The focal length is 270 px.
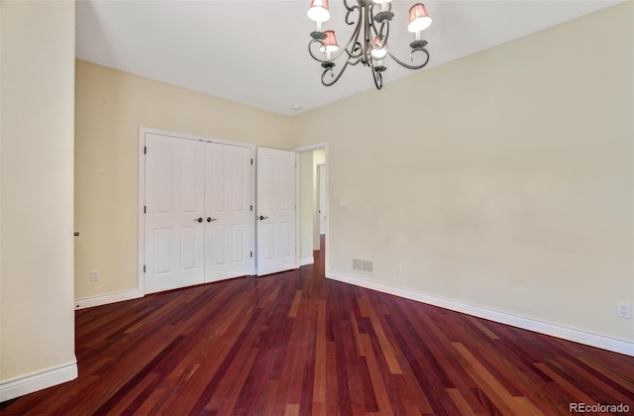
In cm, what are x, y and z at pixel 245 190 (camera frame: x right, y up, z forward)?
(-115, 28, 439)

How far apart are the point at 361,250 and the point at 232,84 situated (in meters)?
2.89

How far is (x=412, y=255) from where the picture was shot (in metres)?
3.39

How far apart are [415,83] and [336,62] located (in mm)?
1040

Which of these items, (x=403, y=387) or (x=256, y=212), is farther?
(x=256, y=212)

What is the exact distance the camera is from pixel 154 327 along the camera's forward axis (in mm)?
2613

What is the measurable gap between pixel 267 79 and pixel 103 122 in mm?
1994

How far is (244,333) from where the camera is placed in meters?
2.50

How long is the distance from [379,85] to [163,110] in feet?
9.47

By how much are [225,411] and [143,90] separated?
3657 millimetres

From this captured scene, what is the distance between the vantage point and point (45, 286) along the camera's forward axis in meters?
1.75

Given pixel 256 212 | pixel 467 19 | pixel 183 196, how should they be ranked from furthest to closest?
pixel 256 212 → pixel 183 196 → pixel 467 19

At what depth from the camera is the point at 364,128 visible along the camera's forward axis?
154 inches

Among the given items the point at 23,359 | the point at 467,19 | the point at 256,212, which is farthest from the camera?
the point at 256,212

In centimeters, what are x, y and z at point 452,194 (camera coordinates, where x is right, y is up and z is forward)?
(152, 15, 307)

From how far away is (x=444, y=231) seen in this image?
312 cm

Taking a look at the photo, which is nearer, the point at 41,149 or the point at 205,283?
the point at 41,149

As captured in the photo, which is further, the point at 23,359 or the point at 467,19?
the point at 467,19

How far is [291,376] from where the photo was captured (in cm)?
188

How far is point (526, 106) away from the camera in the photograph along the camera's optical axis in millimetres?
2582

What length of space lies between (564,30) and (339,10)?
199cm

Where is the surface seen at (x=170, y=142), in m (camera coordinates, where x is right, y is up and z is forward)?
(-1.96, 0.88, 3.66)

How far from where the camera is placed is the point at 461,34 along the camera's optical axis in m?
2.59
